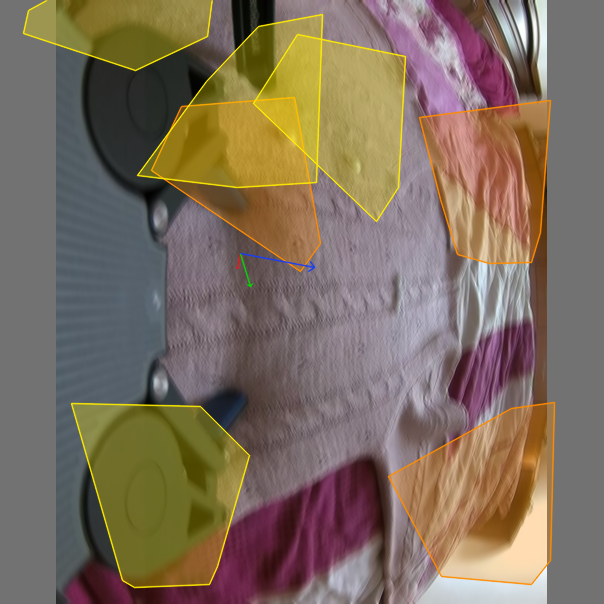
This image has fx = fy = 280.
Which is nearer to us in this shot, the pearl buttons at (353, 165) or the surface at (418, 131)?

pearl buttons at (353, 165)

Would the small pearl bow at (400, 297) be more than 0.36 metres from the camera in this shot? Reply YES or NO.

NO

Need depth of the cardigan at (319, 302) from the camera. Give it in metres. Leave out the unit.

0.170

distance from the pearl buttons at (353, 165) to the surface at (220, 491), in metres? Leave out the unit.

0.236

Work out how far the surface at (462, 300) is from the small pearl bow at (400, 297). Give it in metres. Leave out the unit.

0.222

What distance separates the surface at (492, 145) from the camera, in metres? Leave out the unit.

0.768

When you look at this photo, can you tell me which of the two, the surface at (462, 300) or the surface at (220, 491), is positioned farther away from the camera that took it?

surface at (462, 300)

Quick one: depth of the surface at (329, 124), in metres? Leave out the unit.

0.191

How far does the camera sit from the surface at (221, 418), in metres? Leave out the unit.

0.095

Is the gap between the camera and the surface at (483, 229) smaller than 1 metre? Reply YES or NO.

YES

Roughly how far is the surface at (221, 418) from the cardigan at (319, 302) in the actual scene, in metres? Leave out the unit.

0.095

